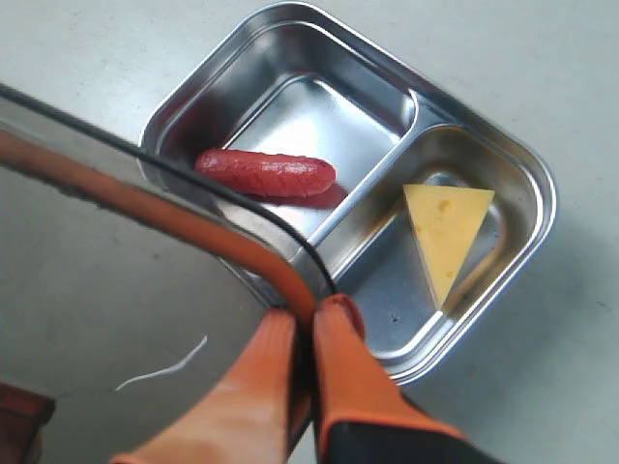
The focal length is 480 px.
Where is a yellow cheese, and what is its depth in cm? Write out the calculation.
Position in the image: (444, 227)
Edge pixels: (438, 308), (449, 186)
Span in pixels = √((449 - 438)² + (308 - 186)²) = 122 px
Physical span ≈ 7.0 cm
Distance = focal length × physical span / span in pixels = 480 × 7.0 / 122 = 27.5 cm
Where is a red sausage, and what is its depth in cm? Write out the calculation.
Position in the image: (265, 175)
Edge pixels: (194, 167), (334, 181)
Span in pixels = √((334 - 194)² + (181 - 167)²) = 141 px
Physical span ≈ 9.4 cm
Distance = focal length × physical span / span in pixels = 480 × 9.4 / 141 = 32.0 cm
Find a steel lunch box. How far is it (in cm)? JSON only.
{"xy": [523, 169], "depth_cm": 25.0}
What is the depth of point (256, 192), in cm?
32.3
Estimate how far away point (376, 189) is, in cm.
27.9
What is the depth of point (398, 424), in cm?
6.9
